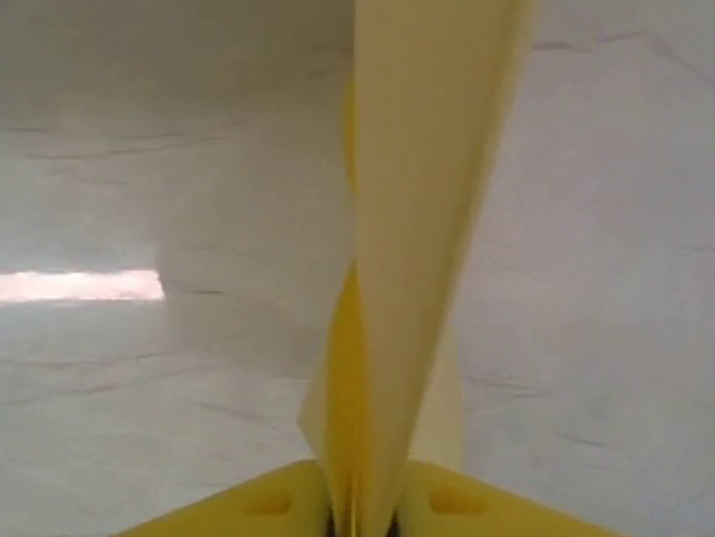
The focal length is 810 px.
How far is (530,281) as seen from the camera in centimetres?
18.0

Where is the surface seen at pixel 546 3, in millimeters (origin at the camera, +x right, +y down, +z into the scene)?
(36, -51, 151)

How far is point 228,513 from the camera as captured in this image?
78mm

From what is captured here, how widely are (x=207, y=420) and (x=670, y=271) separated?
0.370ft

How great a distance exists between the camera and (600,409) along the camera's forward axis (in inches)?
8.17

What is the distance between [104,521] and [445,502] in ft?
0.358

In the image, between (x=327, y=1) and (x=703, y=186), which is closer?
(x=327, y=1)

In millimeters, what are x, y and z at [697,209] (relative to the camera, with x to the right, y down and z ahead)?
(79, -14, 189)

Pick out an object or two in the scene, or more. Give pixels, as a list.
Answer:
- yellow paper [453,7]

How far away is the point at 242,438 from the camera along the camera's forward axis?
0.562ft

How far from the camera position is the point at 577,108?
0.164 m

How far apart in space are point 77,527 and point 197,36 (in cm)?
10.1

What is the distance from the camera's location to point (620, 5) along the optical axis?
15.7 cm

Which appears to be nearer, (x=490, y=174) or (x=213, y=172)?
(x=213, y=172)

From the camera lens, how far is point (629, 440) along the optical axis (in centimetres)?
21.7

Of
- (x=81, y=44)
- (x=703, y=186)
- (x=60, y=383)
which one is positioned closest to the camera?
(x=81, y=44)

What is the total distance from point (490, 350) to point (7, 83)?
115 mm

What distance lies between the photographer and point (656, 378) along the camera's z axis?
21.0 cm
